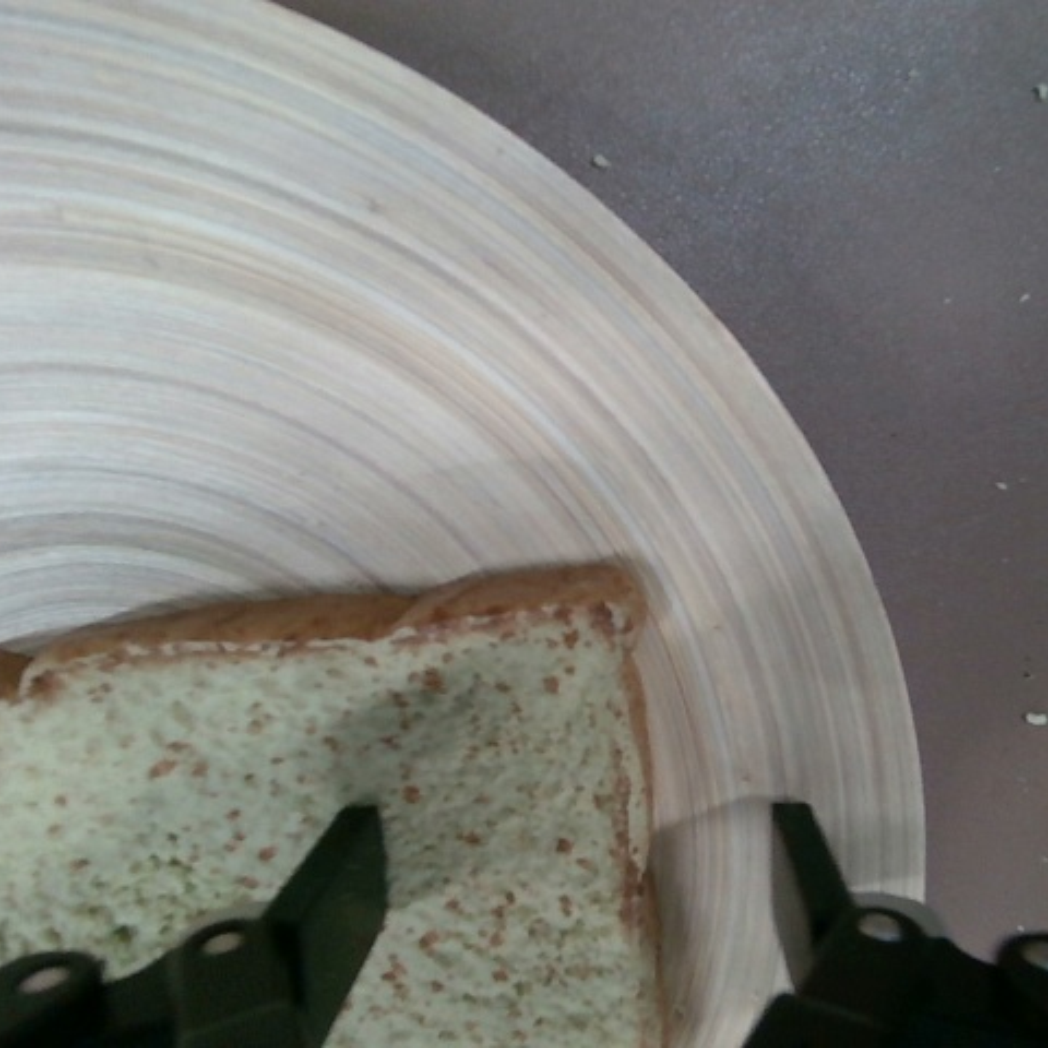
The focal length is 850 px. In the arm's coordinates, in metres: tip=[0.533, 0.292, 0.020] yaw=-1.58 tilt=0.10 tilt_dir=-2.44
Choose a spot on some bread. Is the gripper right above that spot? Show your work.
Bread: pixel (136, 780)
Going straight down, the gripper lands at: (578, 835)
Offset right in the image ≈ -0.074 m
Offset up in the image ≈ 0.021 m
Image right, in the arm's axes = (cos(yaw), sin(yaw)) = (cos(-1.58), sin(-1.58)) = (-0.009, -1.000)
Image up, in the arm's axes = (-sin(yaw), cos(yaw)) = (1.000, -0.009)
Move = offset right × image right + offset up × image up = -0.074 × (-0.009, -1.000) + 0.021 × (1.000, -0.009) = (0.022, 0.074) m
New position = tip + move = (0.533, 0.292) + (0.022, 0.074) = (0.555, 0.366) m
Length of the move = √(0.022² + 0.074²) = 0.077 m
Lined up (within 0.02 m)? 0.077 ≥ 0.02, so no
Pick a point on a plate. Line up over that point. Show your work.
Plate: pixel (282, 328)
Going straight down, the gripper lands at: (578, 835)
Offset right in the image ≈ -0.043 m
Offset up in the image ≈ 0.096 m
Image right, in the arm's axes = (cos(yaw), sin(yaw)) = (cos(-1.58), sin(-1.58)) = (-0.009, -1.000)
Image up, in the arm's axes = (-sin(yaw), cos(yaw)) = (1.000, -0.009)
Move = offset right × image right + offset up × image up = -0.043 × (-0.009, -1.000) + 0.096 × (1.000, -0.009) = (0.096, 0.042) m
New position = tip + move = (0.533, 0.292) + (0.096, 0.042) = (0.629, 0.334) m
Length of the move = √(0.096² + 0.042²) = 0.105 m
Lined up before the move (within 0.02 m)? 0.105 ≥ 0.02, so no
